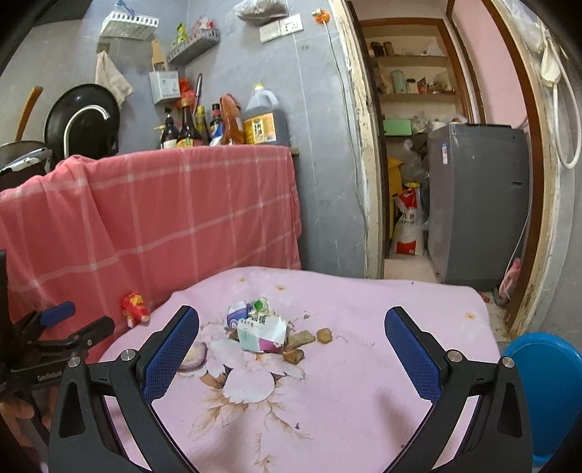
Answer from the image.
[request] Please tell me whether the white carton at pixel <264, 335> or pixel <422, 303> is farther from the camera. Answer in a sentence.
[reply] Pixel <422, 303> lies farther out.
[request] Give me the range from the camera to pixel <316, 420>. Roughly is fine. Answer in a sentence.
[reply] It's about 0.12 m away.
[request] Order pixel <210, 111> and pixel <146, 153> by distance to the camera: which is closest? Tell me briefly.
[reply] Closer: pixel <146, 153>
